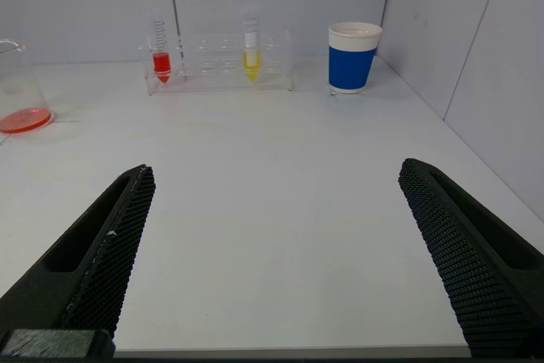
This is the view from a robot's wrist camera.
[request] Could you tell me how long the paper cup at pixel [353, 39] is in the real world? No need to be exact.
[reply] Based on the photo, the length of the paper cup at pixel [353, 39] is estimated at 4 inches.
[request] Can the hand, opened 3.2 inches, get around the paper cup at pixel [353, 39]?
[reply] yes
